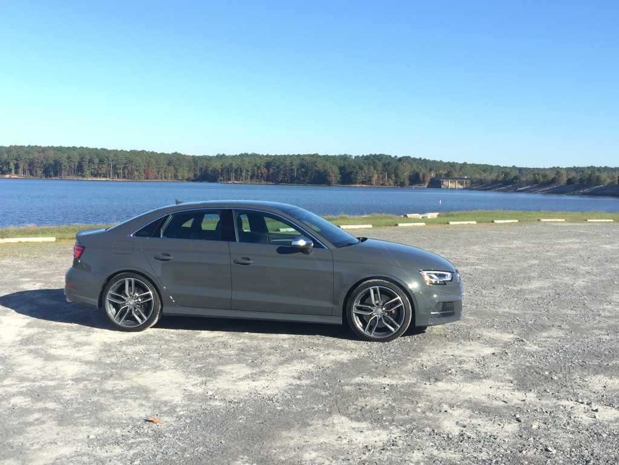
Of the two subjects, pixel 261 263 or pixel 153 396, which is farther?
pixel 261 263

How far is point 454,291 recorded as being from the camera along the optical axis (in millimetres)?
7078

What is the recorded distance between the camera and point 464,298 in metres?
9.52

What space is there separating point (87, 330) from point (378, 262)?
12.4 ft

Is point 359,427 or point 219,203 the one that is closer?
point 359,427

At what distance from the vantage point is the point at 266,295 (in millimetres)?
7020

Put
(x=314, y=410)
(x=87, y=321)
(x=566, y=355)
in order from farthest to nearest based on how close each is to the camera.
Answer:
1. (x=87, y=321)
2. (x=566, y=355)
3. (x=314, y=410)

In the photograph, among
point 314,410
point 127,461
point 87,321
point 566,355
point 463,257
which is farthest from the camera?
point 463,257

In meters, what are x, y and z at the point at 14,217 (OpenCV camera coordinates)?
(-22.06, -1.15, 43.50)

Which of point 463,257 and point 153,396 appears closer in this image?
point 153,396

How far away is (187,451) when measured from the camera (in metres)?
4.02

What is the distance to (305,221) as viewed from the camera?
7.39 metres

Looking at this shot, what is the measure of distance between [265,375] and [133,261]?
2.62 m

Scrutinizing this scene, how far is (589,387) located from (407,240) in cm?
1444

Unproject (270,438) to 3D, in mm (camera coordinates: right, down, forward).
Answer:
(-285, 1499, 4254)

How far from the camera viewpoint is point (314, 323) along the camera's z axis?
778cm

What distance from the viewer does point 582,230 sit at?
2462 centimetres

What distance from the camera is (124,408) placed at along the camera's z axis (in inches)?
189

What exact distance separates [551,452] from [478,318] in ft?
13.9

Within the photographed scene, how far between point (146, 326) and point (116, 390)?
207 cm

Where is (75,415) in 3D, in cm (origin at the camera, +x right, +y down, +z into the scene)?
(-188, 146, 466)

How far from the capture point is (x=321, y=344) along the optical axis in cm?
682

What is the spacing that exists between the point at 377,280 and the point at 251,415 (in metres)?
2.70
